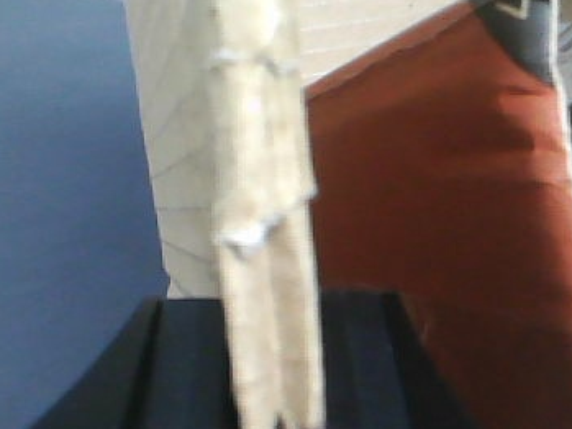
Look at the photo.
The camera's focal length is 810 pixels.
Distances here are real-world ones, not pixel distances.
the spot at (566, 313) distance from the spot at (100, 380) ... 76 mm
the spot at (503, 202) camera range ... 135 mm
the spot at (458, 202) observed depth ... 147 mm
